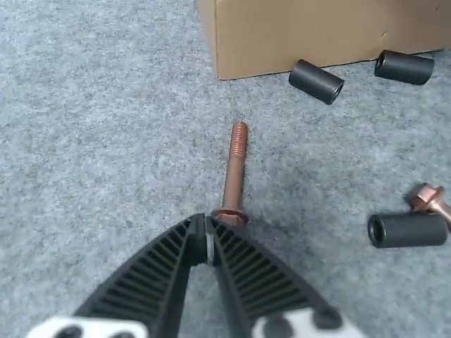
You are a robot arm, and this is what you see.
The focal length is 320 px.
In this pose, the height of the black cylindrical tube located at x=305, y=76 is 1.6 centimetres.
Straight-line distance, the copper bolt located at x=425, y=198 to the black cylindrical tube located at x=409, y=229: 2.4 centimetres.
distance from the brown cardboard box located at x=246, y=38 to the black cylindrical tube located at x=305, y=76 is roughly 4.9 centimetres
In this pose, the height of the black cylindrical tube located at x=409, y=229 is 1.7 centimetres.
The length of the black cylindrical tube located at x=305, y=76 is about 3.6 centimetres.
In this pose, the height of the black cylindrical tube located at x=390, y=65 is 1.6 centimetres.
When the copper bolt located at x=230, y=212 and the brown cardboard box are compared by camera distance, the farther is the brown cardboard box.
